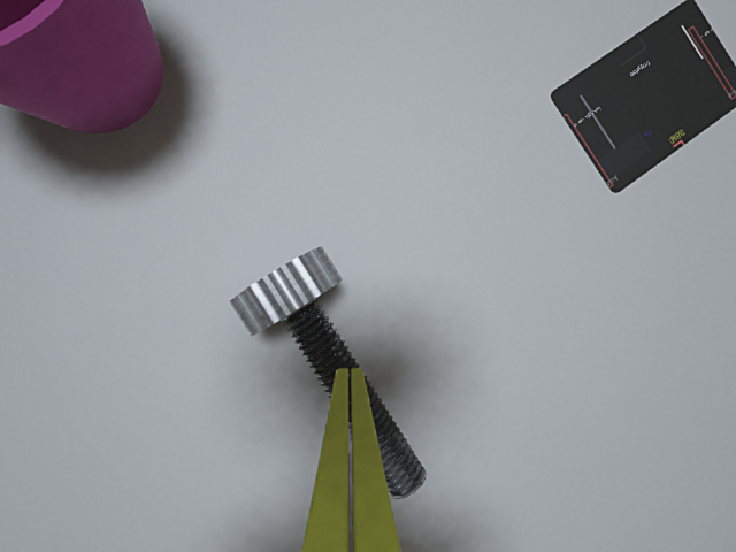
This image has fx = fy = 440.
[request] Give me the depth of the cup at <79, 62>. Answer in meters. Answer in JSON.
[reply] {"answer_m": 0.118}
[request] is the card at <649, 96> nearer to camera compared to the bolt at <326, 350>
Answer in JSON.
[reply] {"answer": false}
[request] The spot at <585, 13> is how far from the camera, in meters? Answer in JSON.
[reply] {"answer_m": 0.195}
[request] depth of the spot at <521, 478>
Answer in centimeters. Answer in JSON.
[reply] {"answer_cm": 18.6}
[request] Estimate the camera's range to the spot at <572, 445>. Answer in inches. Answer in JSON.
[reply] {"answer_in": 7.5}
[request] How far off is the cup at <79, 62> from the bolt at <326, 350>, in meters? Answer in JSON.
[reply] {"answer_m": 0.111}
